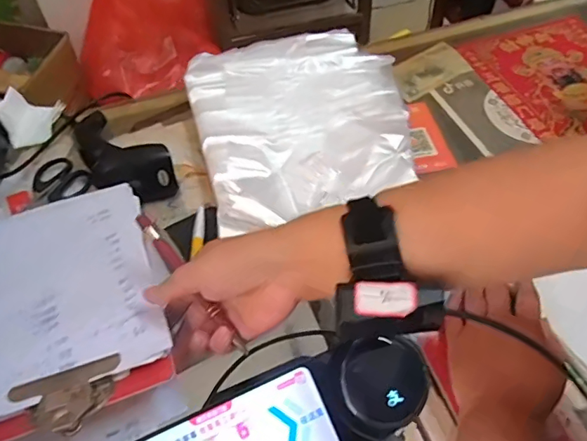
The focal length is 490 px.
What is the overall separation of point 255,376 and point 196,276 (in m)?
0.141

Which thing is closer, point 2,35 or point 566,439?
point 566,439

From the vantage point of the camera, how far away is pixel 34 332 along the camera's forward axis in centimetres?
40.4

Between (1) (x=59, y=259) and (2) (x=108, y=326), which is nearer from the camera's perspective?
(2) (x=108, y=326)

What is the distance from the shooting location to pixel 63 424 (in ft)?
1.143

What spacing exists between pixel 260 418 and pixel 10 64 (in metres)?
1.811

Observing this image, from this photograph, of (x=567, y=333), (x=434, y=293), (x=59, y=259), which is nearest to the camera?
(x=434, y=293)

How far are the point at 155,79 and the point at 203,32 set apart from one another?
302mm

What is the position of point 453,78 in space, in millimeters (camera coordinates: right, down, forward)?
(229, -204, 706)

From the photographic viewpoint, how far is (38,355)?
387mm

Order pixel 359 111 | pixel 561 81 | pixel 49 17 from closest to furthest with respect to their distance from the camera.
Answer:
pixel 359 111 < pixel 561 81 < pixel 49 17

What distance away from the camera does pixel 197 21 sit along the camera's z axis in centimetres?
189.7

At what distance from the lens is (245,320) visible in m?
0.387

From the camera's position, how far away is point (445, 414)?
1.465 ft

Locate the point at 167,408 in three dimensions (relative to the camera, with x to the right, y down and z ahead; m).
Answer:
(-0.109, 0.162, 0.425)

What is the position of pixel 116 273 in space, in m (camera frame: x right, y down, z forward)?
(-0.160, 0.048, 0.445)

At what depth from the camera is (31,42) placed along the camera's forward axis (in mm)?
1695

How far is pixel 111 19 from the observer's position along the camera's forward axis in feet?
5.430

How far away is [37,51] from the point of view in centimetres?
172.1

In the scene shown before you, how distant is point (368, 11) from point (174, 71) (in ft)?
2.814

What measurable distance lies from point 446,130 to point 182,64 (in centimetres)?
144.5

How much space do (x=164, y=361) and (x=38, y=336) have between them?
106 mm

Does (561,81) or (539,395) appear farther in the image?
(561,81)
